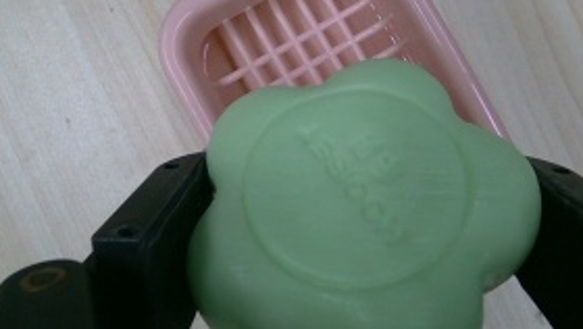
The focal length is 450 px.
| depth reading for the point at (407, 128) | 72 millimetres |
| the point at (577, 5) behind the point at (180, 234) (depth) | 95 millimetres |
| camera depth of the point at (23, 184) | 175 millimetres |
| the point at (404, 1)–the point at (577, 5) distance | 83 millimetres |
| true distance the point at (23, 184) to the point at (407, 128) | 158 millimetres |
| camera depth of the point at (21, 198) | 175 millimetres |
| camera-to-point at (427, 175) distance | 70 millimetres |
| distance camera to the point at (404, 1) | 142 millimetres |
